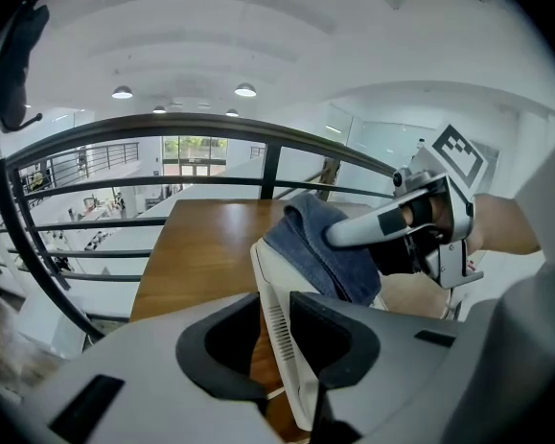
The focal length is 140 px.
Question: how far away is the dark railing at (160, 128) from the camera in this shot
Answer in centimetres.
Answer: 34.7 centimetres.

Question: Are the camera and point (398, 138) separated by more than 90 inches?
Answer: Yep.

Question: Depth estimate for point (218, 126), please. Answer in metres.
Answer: 0.416 metres.

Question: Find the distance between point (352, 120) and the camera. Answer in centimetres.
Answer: 404.8 centimetres.

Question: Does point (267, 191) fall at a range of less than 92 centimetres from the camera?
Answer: Yep.

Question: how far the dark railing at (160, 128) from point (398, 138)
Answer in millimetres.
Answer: 5544 millimetres.

